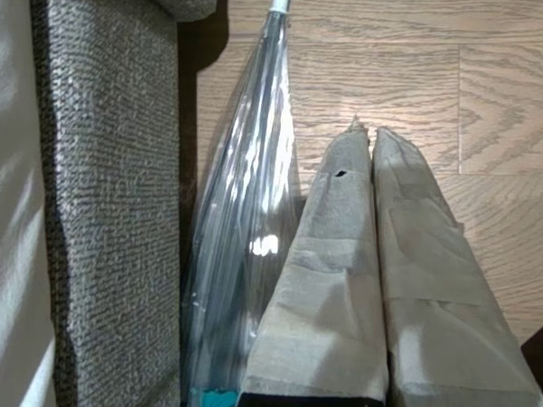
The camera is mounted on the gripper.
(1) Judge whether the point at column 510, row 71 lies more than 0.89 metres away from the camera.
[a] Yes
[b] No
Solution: b
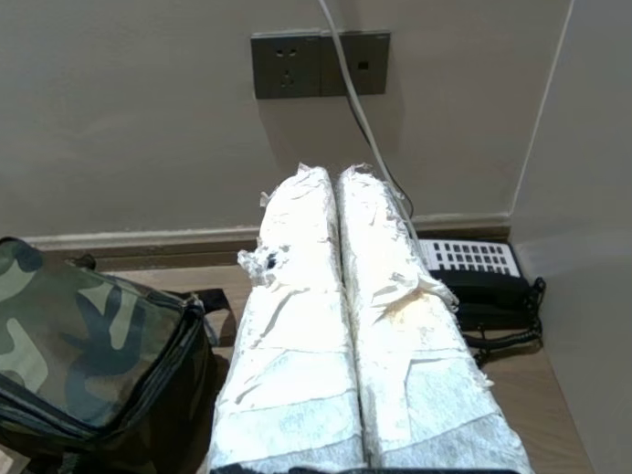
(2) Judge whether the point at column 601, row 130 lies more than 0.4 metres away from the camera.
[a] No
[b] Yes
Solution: b
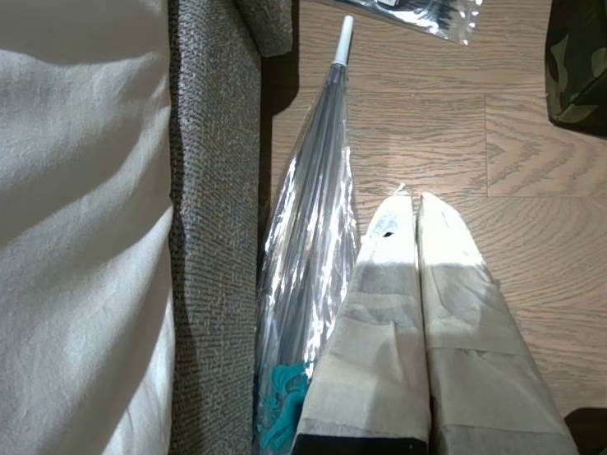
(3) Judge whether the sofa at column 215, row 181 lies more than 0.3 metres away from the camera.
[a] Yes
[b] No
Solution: a
